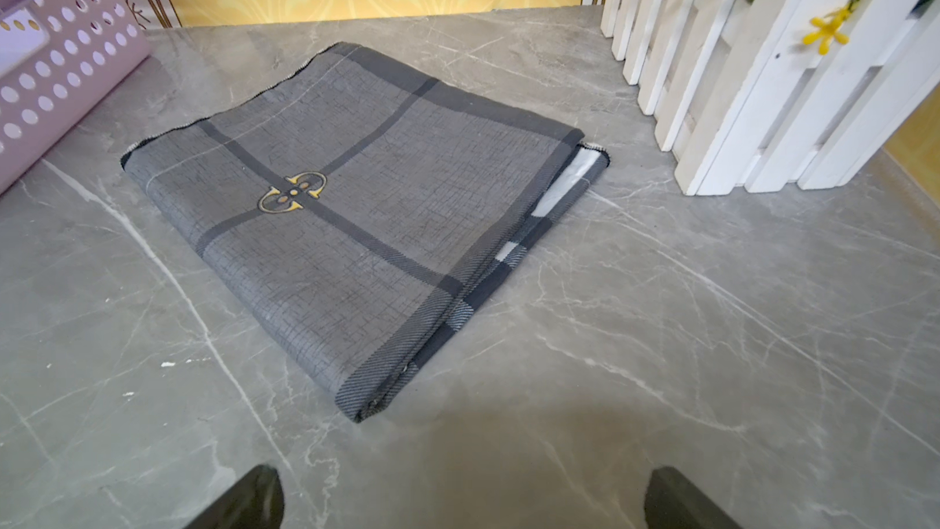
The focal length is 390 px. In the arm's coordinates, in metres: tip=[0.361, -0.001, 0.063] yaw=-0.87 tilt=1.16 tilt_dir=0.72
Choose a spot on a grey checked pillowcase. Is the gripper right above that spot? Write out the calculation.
Grey checked pillowcase: at (356, 214)
Where the gripper would land: (459, 527)
Error right in the picture ≈ -0.060 m
Error up in the picture ≈ 0.146 m
Picture right, in the arm's axes = (cos(yaw), sin(yaw)) = (cos(-0.87), sin(-0.87)) = (0.645, -0.764)
Picture up, in the arm's axes = (-sin(yaw), cos(yaw)) = (0.764, 0.645)
Move = error right × picture right + error up × picture up = -0.060 × (0.645, -0.764) + 0.146 × (0.764, 0.645) = (0.073, 0.140) m
New position = tip + move = (0.361, -0.001) + (0.073, 0.140) = (0.434, 0.139) m
Length of the move = √(0.073² + 0.140²) = 0.158 m
Lined up (within 0.02 m)? 0.158 ≥ 0.02, so no
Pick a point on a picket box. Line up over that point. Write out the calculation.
Picket box: at (731, 94)
Where the gripper would land: (459, 527)
Error right in the picture ≈ 0.132 m
Error up in the picture ≈ 0.155 m
Picture right, in the arm's axes = (cos(yaw), sin(yaw)) = (cos(-0.87), sin(-0.87)) = (0.645, -0.764)
Picture up, in the arm's axes = (-sin(yaw), cos(yaw)) = (0.764, 0.645)
Move = error right × picture right + error up × picture up = 0.132 × (0.645, -0.764) + 0.155 × (0.764, 0.645) = (0.204, -0.001) m
New position = tip + move = (0.361, -0.001) + (0.204, -0.001) = (0.565, -0.002) m
Length of the move = √(0.204² + (-0.001)²) = 0.204 m
Already lined up (within 0.02 m)? 0.204 ≥ 0.02, so no
